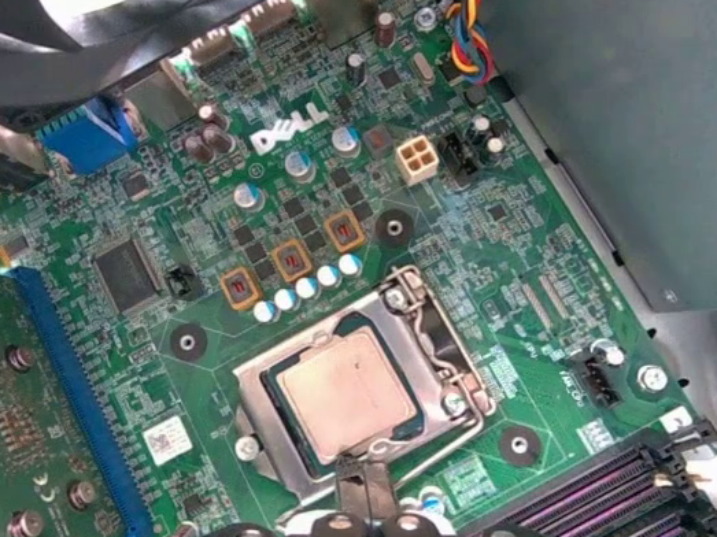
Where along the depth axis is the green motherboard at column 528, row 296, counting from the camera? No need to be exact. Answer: 17 centimeters.
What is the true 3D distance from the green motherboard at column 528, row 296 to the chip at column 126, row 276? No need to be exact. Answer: 13 centimeters.
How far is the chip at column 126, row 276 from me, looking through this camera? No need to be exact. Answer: 18 centimeters.
